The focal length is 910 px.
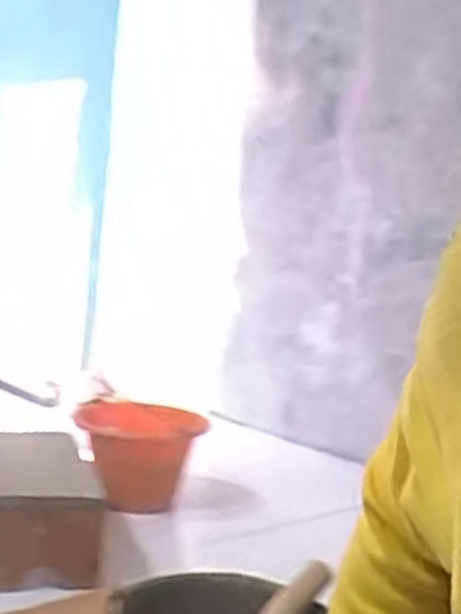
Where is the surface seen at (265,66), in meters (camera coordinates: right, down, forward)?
(0.087, -0.627, 2.531)

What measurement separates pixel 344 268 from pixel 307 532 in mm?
789

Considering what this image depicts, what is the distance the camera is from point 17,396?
2.619m

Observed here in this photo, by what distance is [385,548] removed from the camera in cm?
42.1

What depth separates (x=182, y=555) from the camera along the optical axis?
162.2 centimetres

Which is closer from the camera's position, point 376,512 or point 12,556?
point 376,512

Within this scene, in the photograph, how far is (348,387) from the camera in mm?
2205

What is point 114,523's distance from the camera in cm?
156.2

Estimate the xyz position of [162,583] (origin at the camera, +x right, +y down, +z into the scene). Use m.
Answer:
(-0.072, 0.294, 0.935)

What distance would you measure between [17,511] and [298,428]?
3.720 feet

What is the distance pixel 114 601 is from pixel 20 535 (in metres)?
0.392

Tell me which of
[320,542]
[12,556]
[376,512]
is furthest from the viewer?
[320,542]

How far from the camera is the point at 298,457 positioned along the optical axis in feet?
7.067

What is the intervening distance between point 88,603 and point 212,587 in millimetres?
258

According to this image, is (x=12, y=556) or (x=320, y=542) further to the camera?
(x=320, y=542)

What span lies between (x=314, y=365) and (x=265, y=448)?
9.37 inches

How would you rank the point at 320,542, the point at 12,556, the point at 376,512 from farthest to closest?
the point at 320,542 > the point at 12,556 > the point at 376,512

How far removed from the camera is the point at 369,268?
2136mm

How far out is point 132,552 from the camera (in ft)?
5.158

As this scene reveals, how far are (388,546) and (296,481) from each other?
1534 mm

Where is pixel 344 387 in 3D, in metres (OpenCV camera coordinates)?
(0.273, 0.198, 2.208)

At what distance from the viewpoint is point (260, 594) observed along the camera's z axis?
976 millimetres
